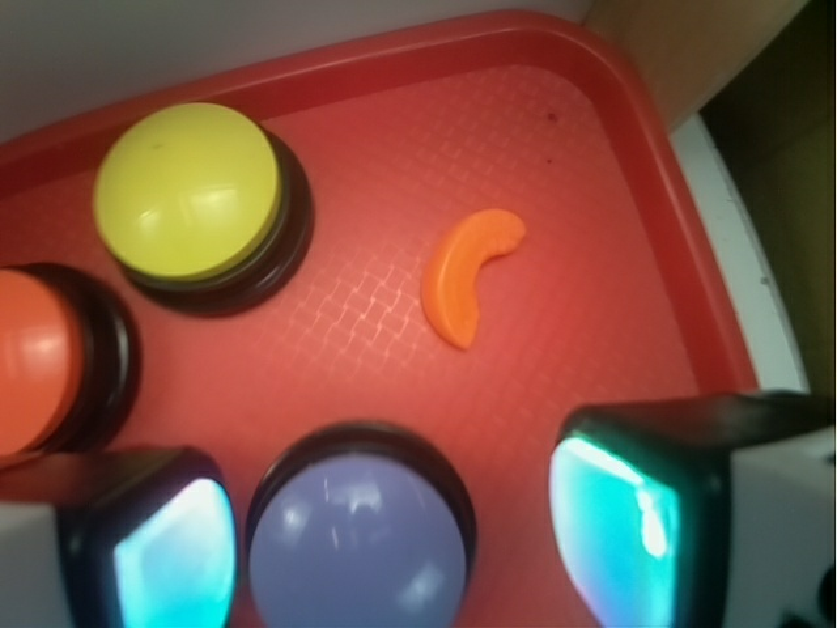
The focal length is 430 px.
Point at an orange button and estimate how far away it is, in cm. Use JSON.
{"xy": [42, 346], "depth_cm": 14.4}
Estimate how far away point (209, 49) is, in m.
0.175
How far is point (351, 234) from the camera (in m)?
0.187
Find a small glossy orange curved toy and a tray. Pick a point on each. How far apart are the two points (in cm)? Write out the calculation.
Small glossy orange curved toy: at (489, 234), depth ≈ 17.7 cm
Tray: at (420, 127), depth ≈ 19.6 cm
Offset in the image plane ≈ 6.0 cm
Depth offset = 19.6 − 17.7 = 1.9 cm
Straight-line distance = √(offset in the image plane² + depth offset²) = √(6.0² + 1.9²) = 6.3 cm
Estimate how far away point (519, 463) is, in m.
0.173
